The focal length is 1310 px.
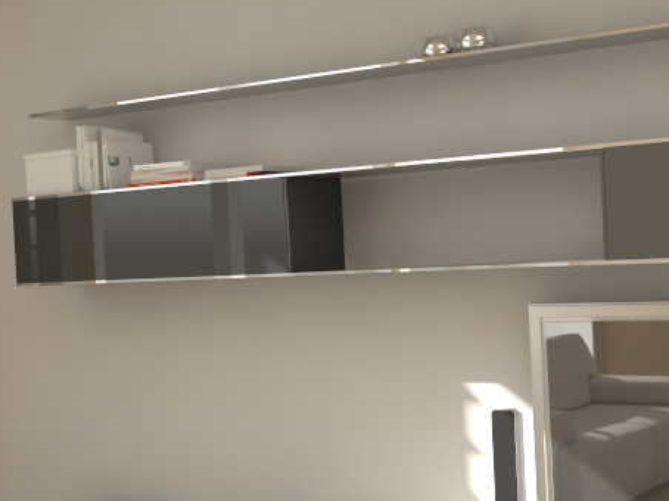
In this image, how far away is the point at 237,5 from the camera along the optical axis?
14.4 feet

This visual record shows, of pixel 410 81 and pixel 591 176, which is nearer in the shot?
pixel 591 176

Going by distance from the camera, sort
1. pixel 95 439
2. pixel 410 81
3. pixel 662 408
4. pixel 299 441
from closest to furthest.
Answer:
1. pixel 662 408
2. pixel 410 81
3. pixel 299 441
4. pixel 95 439

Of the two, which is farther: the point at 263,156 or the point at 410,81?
the point at 263,156

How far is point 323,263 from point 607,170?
3.47 feet

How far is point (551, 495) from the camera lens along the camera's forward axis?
3696 mm

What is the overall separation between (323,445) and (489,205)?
99 cm

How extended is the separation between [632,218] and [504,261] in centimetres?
61

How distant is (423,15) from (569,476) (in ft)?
4.74

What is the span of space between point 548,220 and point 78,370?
6.51 feet

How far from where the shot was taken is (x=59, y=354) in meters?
4.92

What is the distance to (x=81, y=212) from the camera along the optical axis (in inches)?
174

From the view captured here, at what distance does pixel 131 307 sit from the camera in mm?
4701

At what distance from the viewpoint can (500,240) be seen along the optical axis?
3865mm

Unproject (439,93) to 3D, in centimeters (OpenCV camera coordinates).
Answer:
(32, -47, 397)

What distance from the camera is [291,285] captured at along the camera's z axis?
4301mm

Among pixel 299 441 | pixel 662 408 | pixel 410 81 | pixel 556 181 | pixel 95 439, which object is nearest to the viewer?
pixel 662 408

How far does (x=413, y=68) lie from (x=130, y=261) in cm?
114

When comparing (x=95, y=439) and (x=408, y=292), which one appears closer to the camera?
(x=408, y=292)

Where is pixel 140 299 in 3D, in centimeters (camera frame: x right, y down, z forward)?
(-69, 18, 468)

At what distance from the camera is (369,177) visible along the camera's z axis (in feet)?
13.5

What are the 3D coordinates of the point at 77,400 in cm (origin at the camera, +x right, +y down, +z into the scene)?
(-96, 56, 487)

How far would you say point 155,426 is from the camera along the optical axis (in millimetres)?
4656
